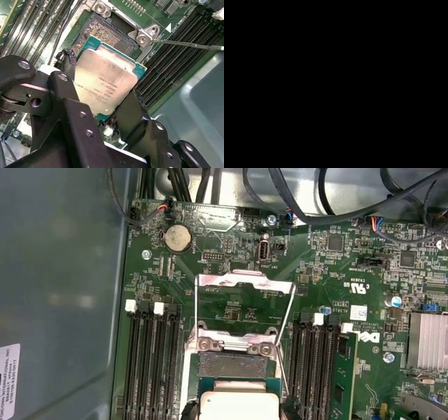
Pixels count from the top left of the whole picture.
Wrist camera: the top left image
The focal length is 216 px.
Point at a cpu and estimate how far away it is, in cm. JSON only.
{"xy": [110, 85], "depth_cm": 15.0}
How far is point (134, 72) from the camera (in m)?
0.154
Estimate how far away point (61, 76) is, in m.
0.115
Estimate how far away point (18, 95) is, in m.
0.103
